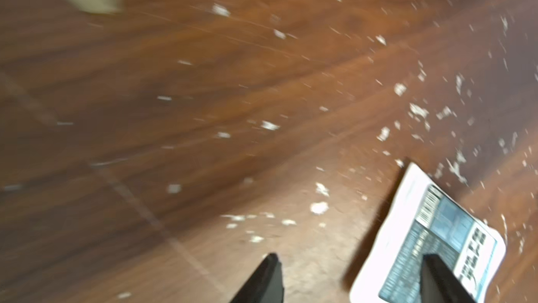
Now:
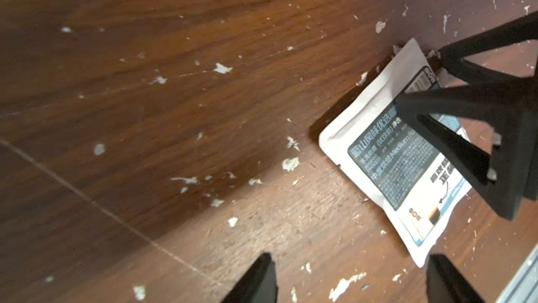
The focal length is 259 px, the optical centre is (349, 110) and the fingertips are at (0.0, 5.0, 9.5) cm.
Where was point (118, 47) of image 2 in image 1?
[195, 109]
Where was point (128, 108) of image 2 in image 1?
[198, 156]
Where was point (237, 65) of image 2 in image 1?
[282, 123]
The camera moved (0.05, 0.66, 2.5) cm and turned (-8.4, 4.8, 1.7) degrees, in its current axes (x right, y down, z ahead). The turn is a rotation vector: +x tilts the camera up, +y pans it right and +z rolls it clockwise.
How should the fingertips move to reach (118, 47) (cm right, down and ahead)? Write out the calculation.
In image 1: (195, 109)
Lens distortion: small
Without the rotation = (195, 109) rotated by (8.4, -4.8, -1.7) degrees = (162, 75)
Disparity in x = 162 - 118 = 44 px
Pixels from centre = 162 - 349 = -187 px
Depth = (focal length * move right - pixels from centre * move ahead) / disparity = (259 * 0.05 - (-187) * 2.5) / 44 = (12.95 - (-467.5)) / 44 = 480.45 / 44 = 10.9 cm
Right of the camera ~ -9.8 cm
Down from the camera ~ -2.5 cm
From the fingertips = (right, down, depth) - fingertips = (-9.8, -2.5, 10.9) - (0.0, 5.0, 9.5) = (-9.8, -7.5, 1.4) cm
Is that point where the fingertips would close? no
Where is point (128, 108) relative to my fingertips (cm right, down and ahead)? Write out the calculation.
In image 1: (198, 156)
Lens distortion: small
Without the rotation = (198, 156) rotated by (8.4, -4.8, -1.7) degrees = (171, 124)
Disparity in x = 171 - 128 = 43 px
Pixels from centre = 171 - 349 = -178 px
Depth = (focal length * move right - pixels from centre * move ahead) / disparity = (259 * 0.05 - (-178) * 2.5) / 43 = (12.95 - (-445)) / 43 = 457.95 / 43 = 10.7 cm
Right of the camera = (x - centre x) * depth / focal length = (128 - 349) * 10.7 / 259 = -9.1 cm
Down from the camera = (y - centre y) * depth / focal length = (108 - 110) * 10.7 / 259 = -0.1 cm
From the fingertips = (right, down, depth) - fingertips = (-9.1, -0.1, 10.7) - (0.0, 5.0, 9.5) = (-9.1, -5.1, 1.2) cm
Is that point where the fingertips would close? no
